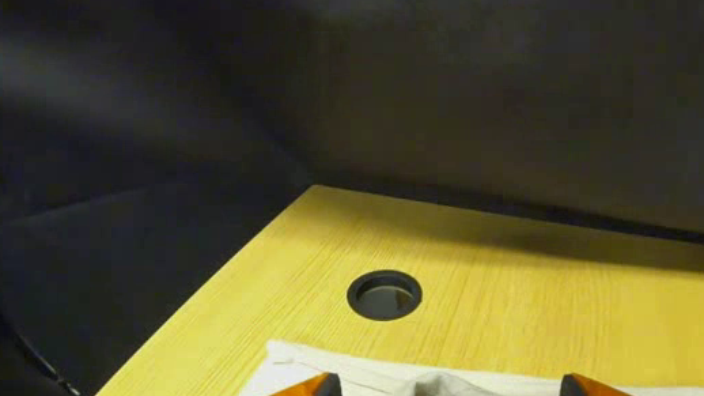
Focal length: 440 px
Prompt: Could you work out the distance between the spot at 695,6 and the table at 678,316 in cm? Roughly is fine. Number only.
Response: 23

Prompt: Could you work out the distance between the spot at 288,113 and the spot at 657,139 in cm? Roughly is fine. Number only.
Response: 26

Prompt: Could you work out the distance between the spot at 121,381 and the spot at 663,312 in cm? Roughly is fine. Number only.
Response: 38

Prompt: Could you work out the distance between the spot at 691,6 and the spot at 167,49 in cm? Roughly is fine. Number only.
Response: 35

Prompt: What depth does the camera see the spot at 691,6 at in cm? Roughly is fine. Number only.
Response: 14

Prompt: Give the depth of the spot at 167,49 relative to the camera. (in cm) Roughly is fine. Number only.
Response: 31

